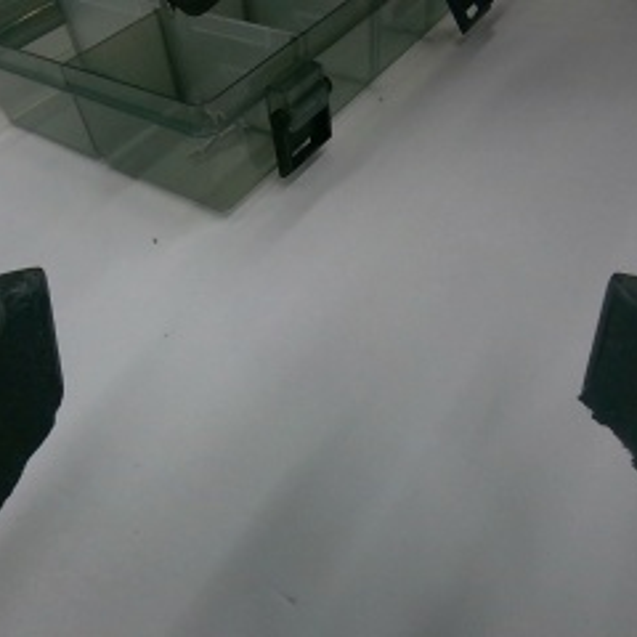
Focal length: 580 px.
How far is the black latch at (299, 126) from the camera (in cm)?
18.9
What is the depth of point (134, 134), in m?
0.197
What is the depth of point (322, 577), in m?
0.121
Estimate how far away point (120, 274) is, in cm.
18.4
